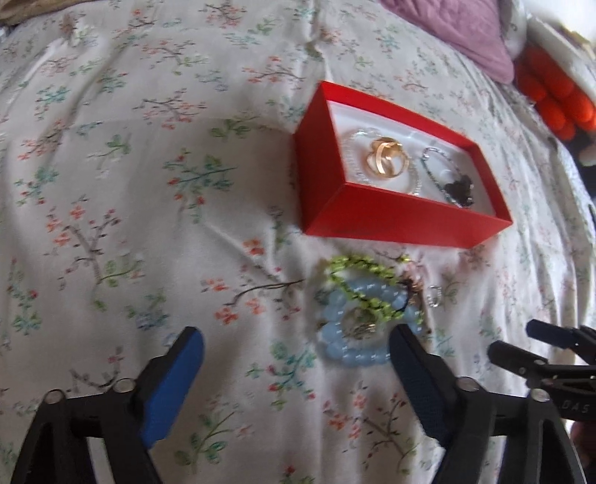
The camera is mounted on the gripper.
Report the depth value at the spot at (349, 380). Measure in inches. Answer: 6.0 inches
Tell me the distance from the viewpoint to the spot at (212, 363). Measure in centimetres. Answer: 12.8 centimetres
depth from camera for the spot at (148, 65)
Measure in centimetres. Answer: 18.4 centimetres
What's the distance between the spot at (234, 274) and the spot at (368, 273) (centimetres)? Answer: 9.2 centimetres
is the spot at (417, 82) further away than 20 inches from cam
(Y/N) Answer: N
